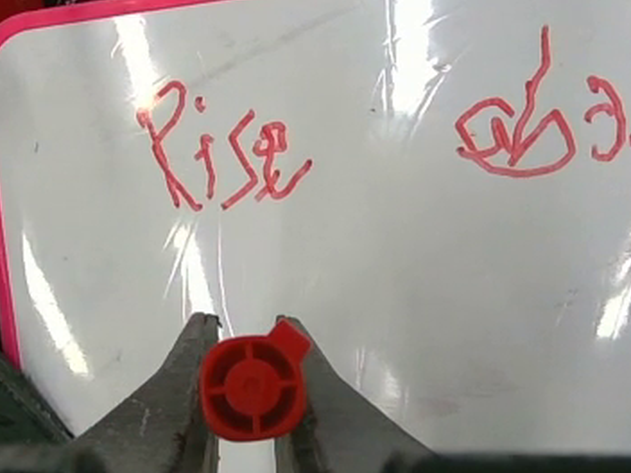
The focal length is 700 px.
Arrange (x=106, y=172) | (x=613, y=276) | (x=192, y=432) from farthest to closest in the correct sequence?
(x=106, y=172)
(x=613, y=276)
(x=192, y=432)

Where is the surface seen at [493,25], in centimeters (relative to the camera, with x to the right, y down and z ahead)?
(5.4, -6.4, 21.7)

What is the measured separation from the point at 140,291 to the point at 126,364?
0.028 m

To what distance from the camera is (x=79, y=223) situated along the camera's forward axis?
24.4cm

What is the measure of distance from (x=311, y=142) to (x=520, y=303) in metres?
0.084

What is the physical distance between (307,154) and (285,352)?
0.452ft

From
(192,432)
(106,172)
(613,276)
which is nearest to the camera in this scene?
(192,432)

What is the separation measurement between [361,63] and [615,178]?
0.084 metres

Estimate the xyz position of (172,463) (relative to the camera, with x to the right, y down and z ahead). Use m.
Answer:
(-0.015, 0.024, 0.073)

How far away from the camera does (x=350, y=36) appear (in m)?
0.224

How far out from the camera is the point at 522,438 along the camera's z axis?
0.227 metres

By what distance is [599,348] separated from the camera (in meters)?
0.223

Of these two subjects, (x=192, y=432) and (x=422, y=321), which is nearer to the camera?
(x=192, y=432)

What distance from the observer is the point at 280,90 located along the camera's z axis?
0.752 feet

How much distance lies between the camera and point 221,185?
23.6cm

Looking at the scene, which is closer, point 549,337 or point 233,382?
point 233,382

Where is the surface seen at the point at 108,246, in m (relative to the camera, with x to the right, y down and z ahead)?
(-0.073, 0.003, 0.244)

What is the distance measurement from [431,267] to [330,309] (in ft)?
0.116

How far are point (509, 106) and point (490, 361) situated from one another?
8.0cm

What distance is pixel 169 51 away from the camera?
9.15 inches

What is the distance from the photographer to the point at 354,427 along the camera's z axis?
0.087 metres

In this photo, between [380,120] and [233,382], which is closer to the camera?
[233,382]

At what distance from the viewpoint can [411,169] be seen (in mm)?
226
